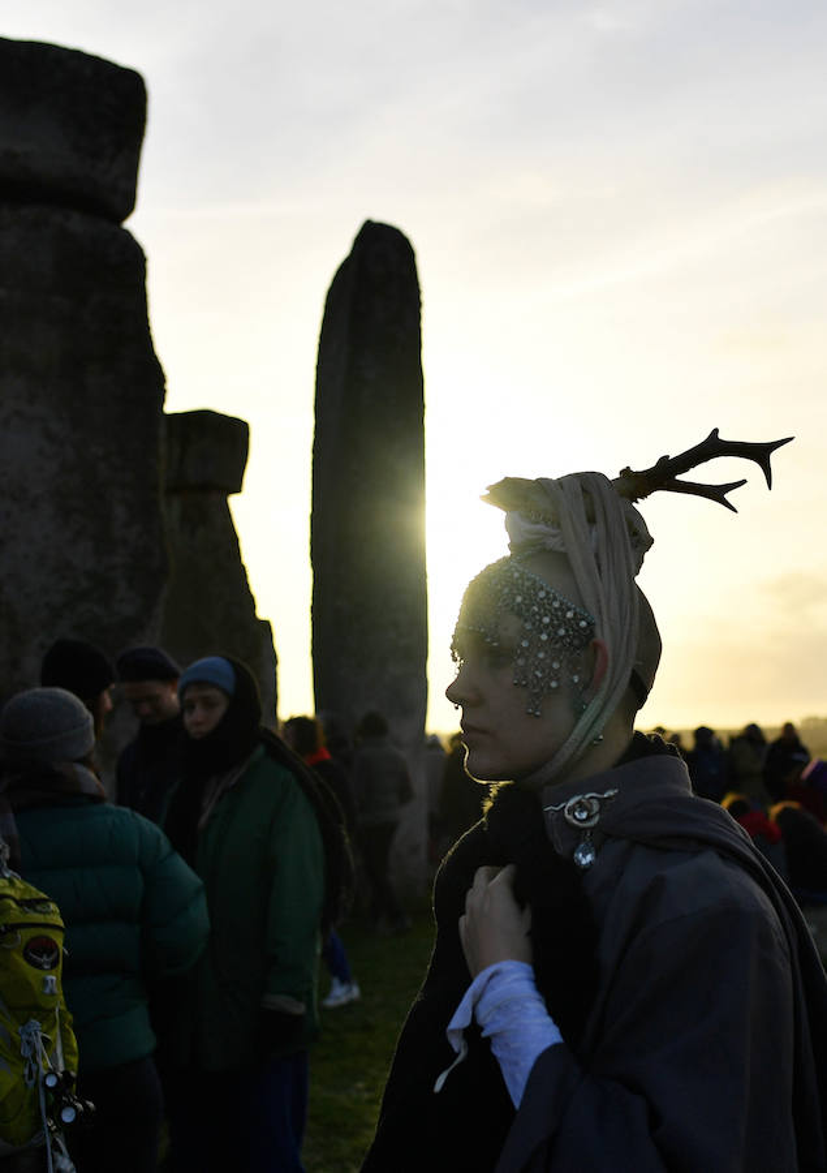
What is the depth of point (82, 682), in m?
4.691
